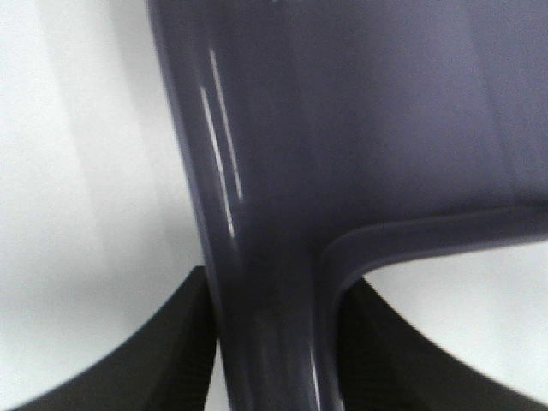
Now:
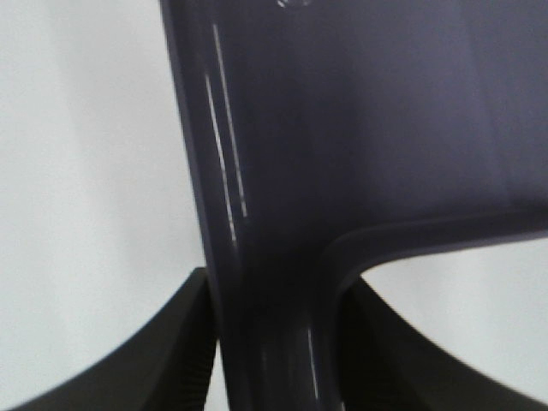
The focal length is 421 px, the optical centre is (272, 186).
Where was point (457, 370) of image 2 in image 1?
on the gripper
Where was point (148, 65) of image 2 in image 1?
out of view
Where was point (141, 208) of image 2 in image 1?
[20, 222]
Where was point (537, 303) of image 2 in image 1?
out of view
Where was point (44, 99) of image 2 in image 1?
out of view
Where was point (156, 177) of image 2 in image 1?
[42, 163]
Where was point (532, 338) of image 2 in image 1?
out of view
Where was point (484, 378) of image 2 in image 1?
on the gripper
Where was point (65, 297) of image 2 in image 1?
out of view
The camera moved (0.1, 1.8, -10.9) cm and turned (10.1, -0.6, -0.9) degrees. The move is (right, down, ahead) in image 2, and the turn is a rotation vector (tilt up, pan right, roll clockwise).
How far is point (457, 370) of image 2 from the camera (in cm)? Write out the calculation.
Match in image 1: it moves with the camera, so can't triangulate
Depth by eye ≈ 7.1 cm
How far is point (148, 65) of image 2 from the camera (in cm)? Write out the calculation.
Match in image 1: out of view, so can't triangulate
Depth by eye ≈ 22.1 cm
